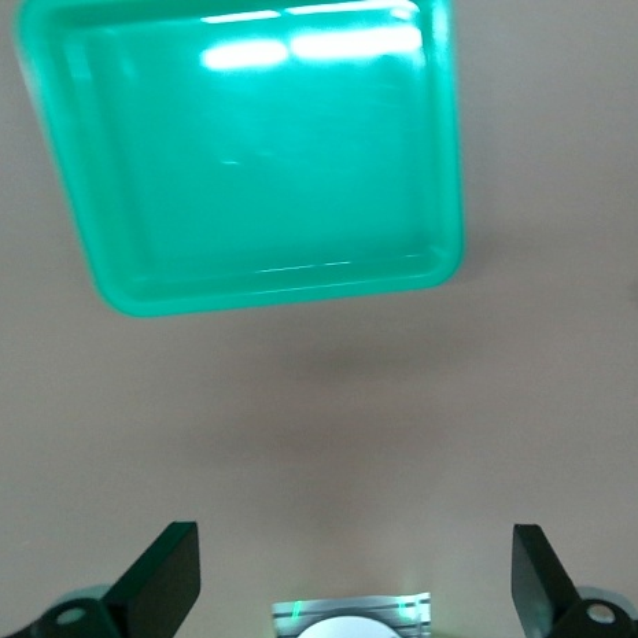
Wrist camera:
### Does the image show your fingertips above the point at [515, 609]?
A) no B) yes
B

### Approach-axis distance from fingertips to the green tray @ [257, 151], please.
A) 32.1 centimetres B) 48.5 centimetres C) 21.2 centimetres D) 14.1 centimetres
A

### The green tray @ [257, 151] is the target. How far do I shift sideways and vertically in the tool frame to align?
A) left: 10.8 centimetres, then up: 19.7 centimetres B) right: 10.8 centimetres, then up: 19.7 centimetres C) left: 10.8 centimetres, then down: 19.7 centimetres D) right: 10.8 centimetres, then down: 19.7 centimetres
A

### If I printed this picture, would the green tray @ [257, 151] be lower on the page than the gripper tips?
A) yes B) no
B

